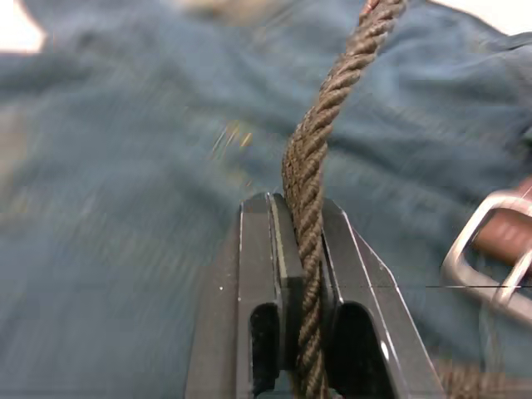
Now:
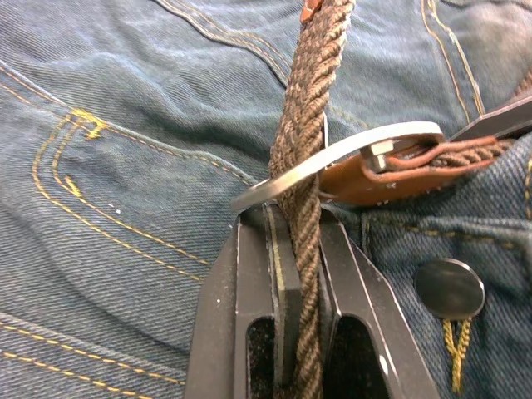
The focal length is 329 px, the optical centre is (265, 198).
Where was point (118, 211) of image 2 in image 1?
hidden
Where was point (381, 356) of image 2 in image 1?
on the gripper
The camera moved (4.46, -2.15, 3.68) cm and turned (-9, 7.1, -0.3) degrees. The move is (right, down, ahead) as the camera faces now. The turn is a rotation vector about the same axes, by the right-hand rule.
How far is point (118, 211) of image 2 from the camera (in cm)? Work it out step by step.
Match in image 1: hidden, so can't triangulate
Depth by eye: about 10.7 cm
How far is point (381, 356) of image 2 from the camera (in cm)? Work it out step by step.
Match in image 1: it moves with the camera, so can't triangulate
Depth by eye: about 5.2 cm
